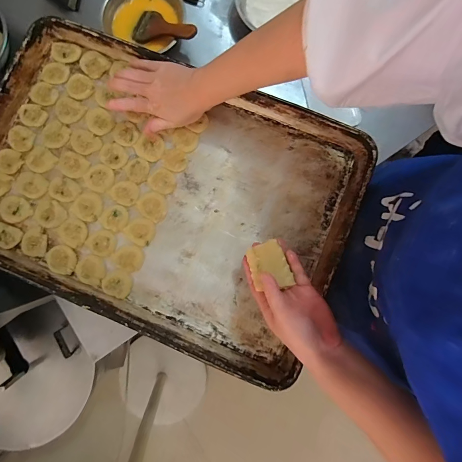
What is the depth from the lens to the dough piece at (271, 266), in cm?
42.3
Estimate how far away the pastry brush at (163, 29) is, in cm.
60.3
